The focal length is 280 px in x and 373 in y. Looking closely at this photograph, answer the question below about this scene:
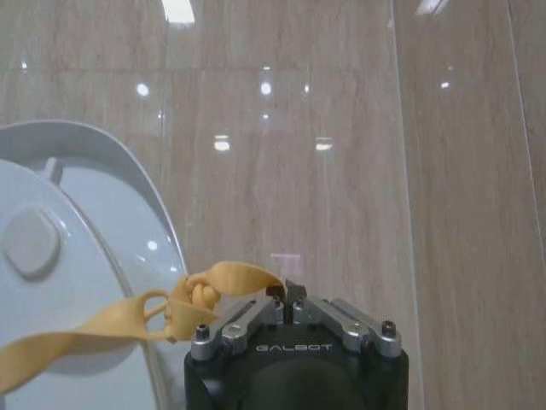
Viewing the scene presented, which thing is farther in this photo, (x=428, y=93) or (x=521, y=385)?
(x=428, y=93)

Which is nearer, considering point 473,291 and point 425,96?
point 473,291

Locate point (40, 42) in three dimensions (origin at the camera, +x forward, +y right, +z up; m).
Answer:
(0.553, -0.474, 0.249)

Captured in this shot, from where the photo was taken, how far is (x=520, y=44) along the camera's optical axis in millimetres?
297

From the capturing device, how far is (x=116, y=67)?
21.70 inches

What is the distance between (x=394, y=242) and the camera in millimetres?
468

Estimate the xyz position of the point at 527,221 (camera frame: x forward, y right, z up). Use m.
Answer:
(0.293, 0.270, -0.012)

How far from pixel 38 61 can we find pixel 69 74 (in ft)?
0.215

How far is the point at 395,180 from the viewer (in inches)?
19.34

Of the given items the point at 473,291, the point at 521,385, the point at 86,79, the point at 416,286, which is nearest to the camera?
the point at 521,385

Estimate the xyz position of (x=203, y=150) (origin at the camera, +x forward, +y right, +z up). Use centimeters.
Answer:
(51.7, -13.6, 8.0)

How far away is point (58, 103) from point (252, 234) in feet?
1.410

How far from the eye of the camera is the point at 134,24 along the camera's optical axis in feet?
1.866

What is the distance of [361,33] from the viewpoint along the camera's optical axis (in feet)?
1.832

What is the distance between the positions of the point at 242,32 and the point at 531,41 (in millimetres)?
459

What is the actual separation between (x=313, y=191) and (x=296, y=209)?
0.130 ft

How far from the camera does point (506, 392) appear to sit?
0.327m

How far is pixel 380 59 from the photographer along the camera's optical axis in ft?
1.786

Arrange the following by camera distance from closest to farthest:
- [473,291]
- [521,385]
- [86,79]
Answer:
[521,385] → [473,291] → [86,79]

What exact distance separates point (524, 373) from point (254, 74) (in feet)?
1.716

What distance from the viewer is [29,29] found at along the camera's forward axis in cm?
55.6

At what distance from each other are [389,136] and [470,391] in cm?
32.5
